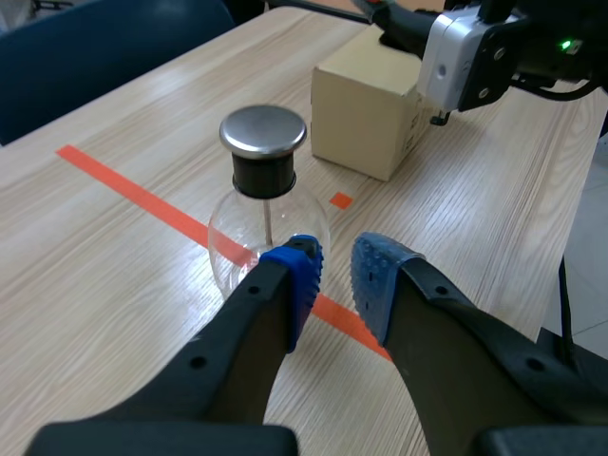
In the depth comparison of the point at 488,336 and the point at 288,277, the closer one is the point at 488,336.
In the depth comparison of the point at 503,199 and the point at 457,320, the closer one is the point at 457,320.
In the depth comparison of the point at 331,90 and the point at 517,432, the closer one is the point at 517,432.
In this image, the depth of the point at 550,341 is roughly 51.3 centimeters.
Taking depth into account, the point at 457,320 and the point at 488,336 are 0.7 centimeters apart.
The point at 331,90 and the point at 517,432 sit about 35.9 centimeters from each other.
